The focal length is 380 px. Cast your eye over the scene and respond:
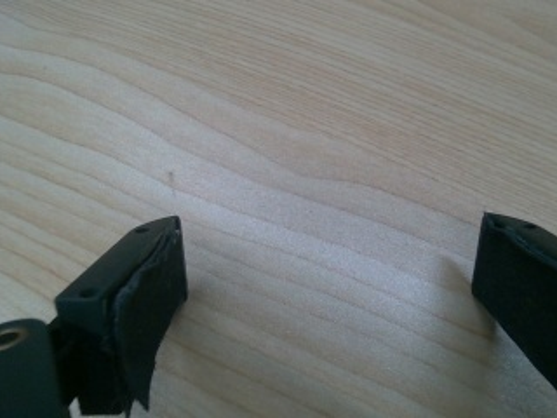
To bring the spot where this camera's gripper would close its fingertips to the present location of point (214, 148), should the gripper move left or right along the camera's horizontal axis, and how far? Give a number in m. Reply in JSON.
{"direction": "left", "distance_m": 0.036}

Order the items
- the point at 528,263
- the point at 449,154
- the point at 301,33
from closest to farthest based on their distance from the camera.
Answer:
1. the point at 528,263
2. the point at 449,154
3. the point at 301,33

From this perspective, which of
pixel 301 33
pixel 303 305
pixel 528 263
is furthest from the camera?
pixel 301 33

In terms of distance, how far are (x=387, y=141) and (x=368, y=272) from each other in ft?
0.16

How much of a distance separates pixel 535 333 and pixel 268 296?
0.06m

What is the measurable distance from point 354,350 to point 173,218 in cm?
5.6

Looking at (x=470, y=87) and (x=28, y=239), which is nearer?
(x=28, y=239)

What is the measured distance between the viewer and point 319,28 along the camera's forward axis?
157 mm

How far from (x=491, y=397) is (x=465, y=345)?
0.042 ft

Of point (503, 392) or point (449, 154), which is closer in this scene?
point (503, 392)

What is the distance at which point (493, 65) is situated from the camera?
0.14 meters

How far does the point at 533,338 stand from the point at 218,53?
0.460 ft

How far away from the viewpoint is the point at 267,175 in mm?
122

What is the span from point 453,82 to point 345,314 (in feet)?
0.32

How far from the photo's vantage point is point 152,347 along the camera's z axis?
0.235 feet

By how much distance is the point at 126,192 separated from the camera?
12.2cm

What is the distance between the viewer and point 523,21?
0.15 meters

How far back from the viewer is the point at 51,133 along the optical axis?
135 mm

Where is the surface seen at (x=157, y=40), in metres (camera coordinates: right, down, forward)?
(-0.049, -0.069, 0.157)

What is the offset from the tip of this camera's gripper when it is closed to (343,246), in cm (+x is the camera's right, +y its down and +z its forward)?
(0.4, 0.2, -0.3)

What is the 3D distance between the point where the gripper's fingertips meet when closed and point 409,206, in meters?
0.03

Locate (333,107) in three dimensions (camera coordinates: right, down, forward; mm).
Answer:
(20, -37, 136)

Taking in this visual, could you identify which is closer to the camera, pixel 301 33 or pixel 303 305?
pixel 303 305

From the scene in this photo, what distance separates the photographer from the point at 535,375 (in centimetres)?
9.0

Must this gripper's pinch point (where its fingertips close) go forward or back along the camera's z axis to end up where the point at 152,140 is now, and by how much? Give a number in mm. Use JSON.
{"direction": "forward", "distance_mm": 20}

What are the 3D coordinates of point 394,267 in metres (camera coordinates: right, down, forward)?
(0.033, 0.017, 0.105)

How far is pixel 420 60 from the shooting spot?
5.75 inches
